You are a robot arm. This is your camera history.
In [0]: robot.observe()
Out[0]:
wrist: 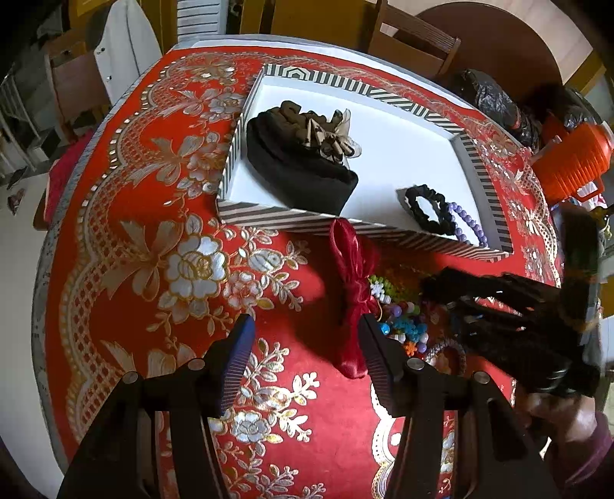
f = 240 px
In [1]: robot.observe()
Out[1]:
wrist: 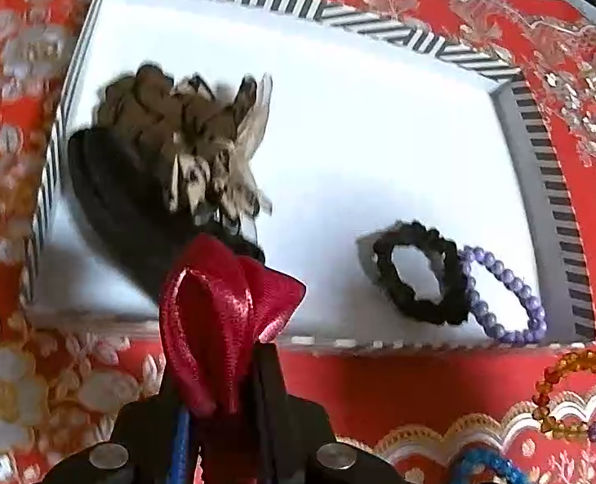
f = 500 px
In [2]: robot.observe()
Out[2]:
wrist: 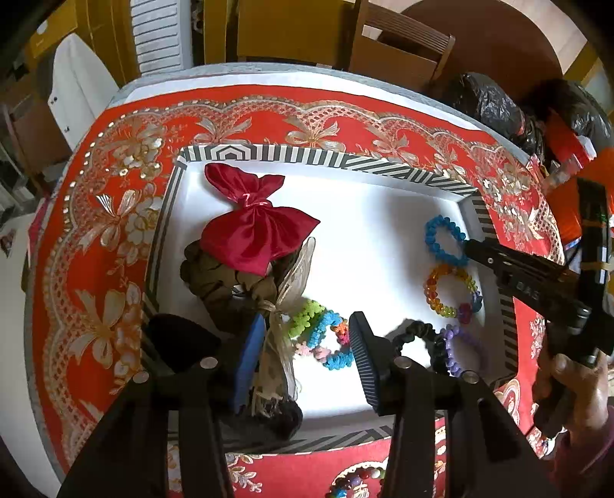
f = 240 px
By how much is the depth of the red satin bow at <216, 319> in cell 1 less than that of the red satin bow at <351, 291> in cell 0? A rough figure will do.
0.06m
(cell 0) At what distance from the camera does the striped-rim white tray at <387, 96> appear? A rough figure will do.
0.26m
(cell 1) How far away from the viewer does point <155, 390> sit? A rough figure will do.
0.21m
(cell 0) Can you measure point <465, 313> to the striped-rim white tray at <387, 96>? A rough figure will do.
0.29m
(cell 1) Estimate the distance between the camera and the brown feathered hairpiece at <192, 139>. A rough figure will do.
0.24m
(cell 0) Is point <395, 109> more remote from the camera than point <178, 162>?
yes
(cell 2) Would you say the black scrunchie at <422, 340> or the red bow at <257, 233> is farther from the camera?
the black scrunchie
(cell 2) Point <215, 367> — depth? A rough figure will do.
0.07m
